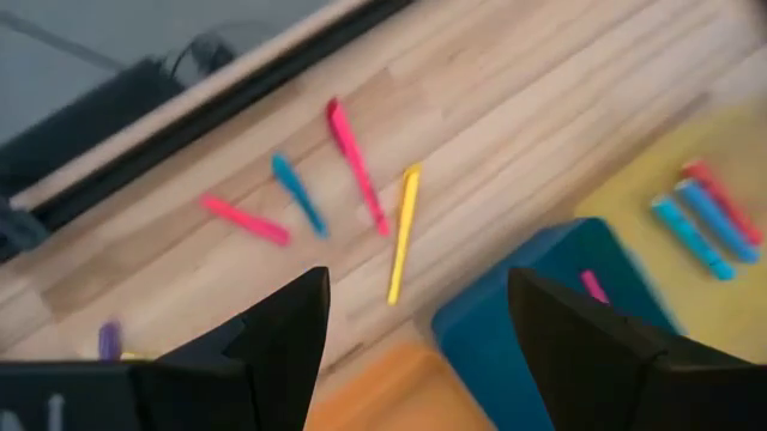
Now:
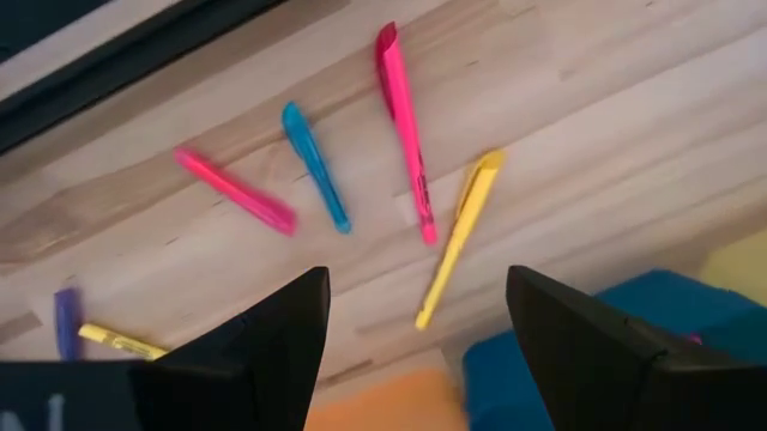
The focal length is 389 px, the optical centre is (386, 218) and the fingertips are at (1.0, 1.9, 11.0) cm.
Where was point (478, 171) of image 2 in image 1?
[407, 179]
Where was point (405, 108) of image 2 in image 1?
[353, 145]
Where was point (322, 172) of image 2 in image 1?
[305, 196]
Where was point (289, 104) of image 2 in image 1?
[276, 156]
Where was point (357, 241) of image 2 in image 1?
[334, 243]
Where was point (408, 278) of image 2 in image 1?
[376, 265]
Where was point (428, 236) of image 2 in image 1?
[383, 231]
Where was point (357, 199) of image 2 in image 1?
[330, 212]
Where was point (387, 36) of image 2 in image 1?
[333, 105]
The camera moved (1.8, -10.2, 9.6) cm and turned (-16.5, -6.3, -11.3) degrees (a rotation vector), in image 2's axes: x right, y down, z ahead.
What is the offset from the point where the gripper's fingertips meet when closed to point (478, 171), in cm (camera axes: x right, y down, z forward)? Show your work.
Same point in image 1: (407, 179)
Lens distortion: small
Without the rotation = (407, 179) rotated by (16.5, 6.3, 11.3) degrees = (473, 68)
Parallax in y = 68 - 171 = -103 px
Pixels from centre = 68 - 218 = -150 px
Depth = (focal length * move down - pixels from centre * move ahead) / parallax = (389 * (-10.2) - (-150) * 9.6) / (-103) = (-3967.8 - (-1440)) / (-103) = -2527.8 / (-103) = 24.5 cm
Right of the camera = (x - centre x) * depth / focal length = (478 - 386) * 24.5 / 389 = 5.8 cm
Down from the camera = (y - centre y) * depth / focal length = (171 - 218) * 24.5 / 389 = -3.0 cm
Offset = (right, down, depth) - fingertips = (5.8, -3.0, 24.5) - (1.0, 1.9, 11.0) = (4.8, -4.9, 13.5) cm
Between the fingers? no
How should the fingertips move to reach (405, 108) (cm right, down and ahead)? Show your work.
Same point in image 1: (353, 145)
Lens distortion: small
Without the rotation = (353, 145) rotated by (16.5, 6.3, 11.3) degrees = (423, 18)
Parallax in y = 18 - 108 = -90 px
Pixels from centre = 18 - 218 = -200 px
Depth = (focal length * move down - pixels from centre * move ahead) / parallax = (389 * (-10.2) - (-200) * 9.6) / (-90) = (-3967.8 - (-1920)) / (-90) = -2047.8 / (-90) = 22.8 cm
Right of the camera = (x - centre x) * depth / focal length = (405 - 386) * 22.8 / 389 = 1.1 cm
Down from the camera = (y - centre y) * depth / focal length = (108 - 218) * 22.8 / 389 = -6.4 cm
Offset = (right, down, depth) - fingertips = (1.1, -6.4, 22.8) - (1.0, 1.9, 11.0) = (0.1, -8.3, 11.8) cm
Between the fingers? no
